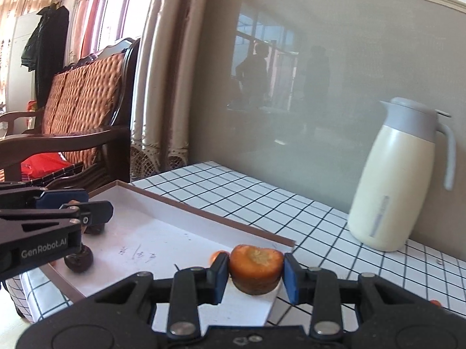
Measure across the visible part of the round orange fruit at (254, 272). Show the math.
Physical size ≈ 2.8 cm
Endpoints: (251, 295), (258, 247)
Size in the image = √((258 - 251)² + (295 - 247)²) = 49 px
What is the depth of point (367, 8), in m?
0.381
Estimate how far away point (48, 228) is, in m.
0.093
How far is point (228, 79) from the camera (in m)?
0.634
